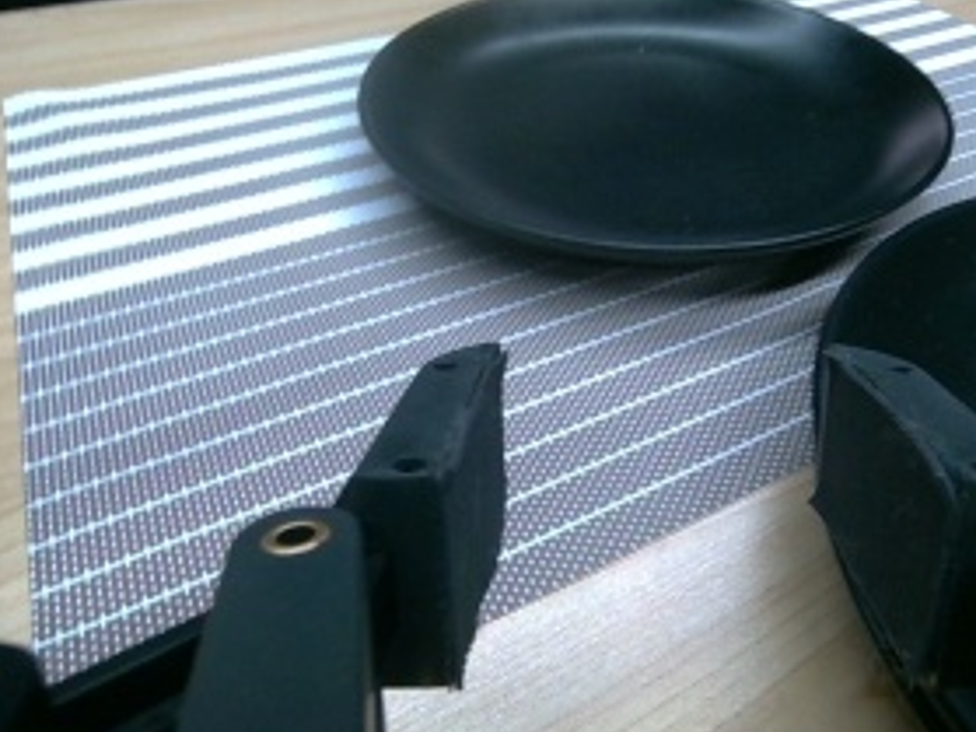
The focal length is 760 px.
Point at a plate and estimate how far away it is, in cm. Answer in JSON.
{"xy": [624, 120], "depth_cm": 29.7}
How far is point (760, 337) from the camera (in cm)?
22.1
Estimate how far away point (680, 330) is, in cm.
22.3
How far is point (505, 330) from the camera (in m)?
0.220
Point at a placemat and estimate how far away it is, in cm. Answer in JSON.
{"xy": [250, 285], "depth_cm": 23.1}
